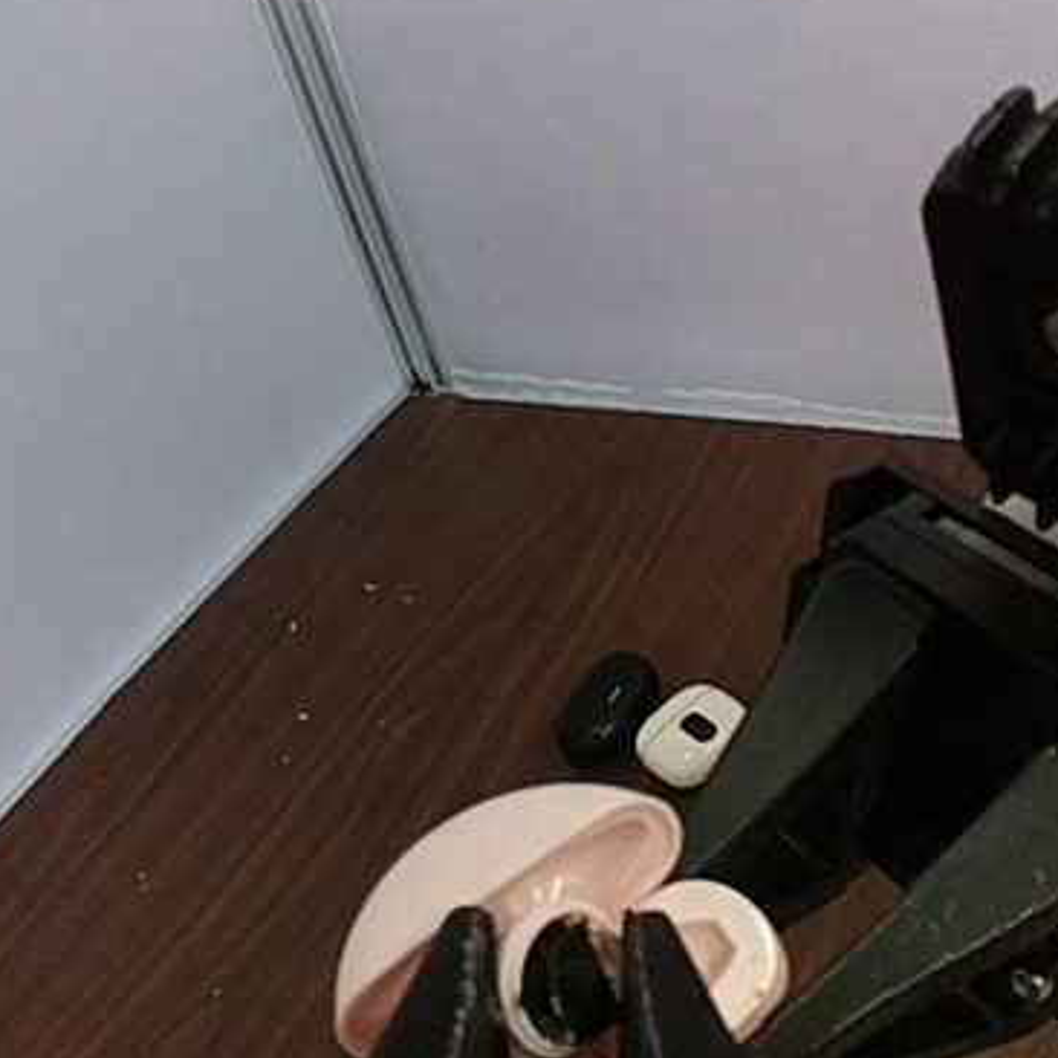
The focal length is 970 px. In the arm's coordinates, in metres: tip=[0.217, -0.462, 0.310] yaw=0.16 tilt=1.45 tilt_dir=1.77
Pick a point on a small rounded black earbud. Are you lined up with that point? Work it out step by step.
Small rounded black earbud: pixel (608, 706)
Where the gripper would land if lowered vertically: (563, 959)
Offset right in the picture ≈ -0.045 m, ignoring height (the point only appears right of the landing spot because of the viewpoint)
Offset up in the picture ≈ 0.284 m
Picture right, in the arm's axes = (cos(yaw), sin(yaw)) = (cos(0.16), sin(0.16)) = (0.987, 0.159)
Picture up, in the arm's axes = (-sin(yaw), cos(yaw)) = (-0.159, 0.987)
Move = offset right × picture right + offset up × picture up = -0.045 × (0.987, 0.159) + 0.284 × (-0.159, 0.987) = (-0.090, 0.273) m
Target = tip + move = (0.217, -0.462) + (-0.090, 0.273) = (0.127, -0.189) m
Length of the move = √((-0.090)² + 0.273²) = 0.287 m
Lined up (within 0.02 m)? 0.287 ≥ 0.02, so no
